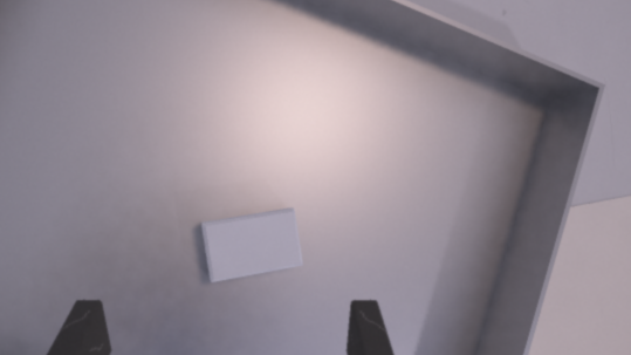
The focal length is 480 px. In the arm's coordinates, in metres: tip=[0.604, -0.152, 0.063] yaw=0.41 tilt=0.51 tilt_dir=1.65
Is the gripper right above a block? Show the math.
Block: at (252, 244)
Spot straight below the gripper: (203, 260)
Gap right in the image ≈ 0.022 m
Gap up in the image ≈ 0.009 m
Image right, in the arm's axes = (cos(yaw), sin(yaw)) = (cos(0.41), sin(0.41)) = (0.917, 0.399)
Image up, in the arm's axes = (-sin(yaw), cos(yaw)) = (-0.399, 0.917)
Move = gap right × image right + gap up × image up = 0.022 × (0.917, 0.399) + 0.009 × (-0.399, 0.917) = (0.017, 0.017) m
New position = tip + move = (0.604, -0.152) + (0.017, 0.017) = (0.621, -0.135) m
Distance to move = √(0.017² + 0.017²) = 0.024 m
Lined up (within 0.02 m)? 0.024 ≥ 0.02, so no
